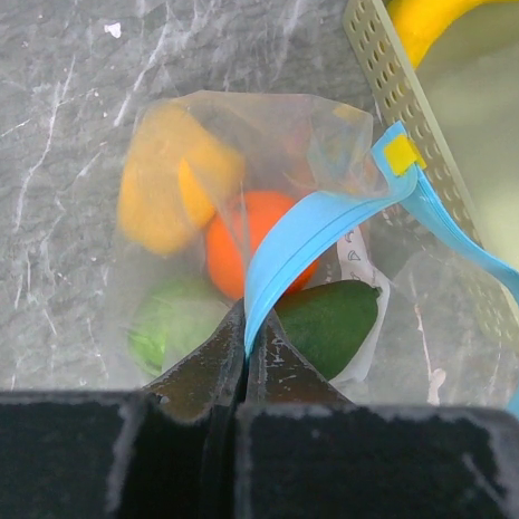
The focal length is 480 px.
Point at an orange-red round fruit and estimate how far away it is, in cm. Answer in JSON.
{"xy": [268, 205], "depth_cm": 29.5}
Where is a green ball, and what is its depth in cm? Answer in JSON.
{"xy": [183, 309], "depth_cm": 29.7}
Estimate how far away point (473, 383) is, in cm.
37.6
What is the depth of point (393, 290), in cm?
36.9
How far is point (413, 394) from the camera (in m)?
0.372
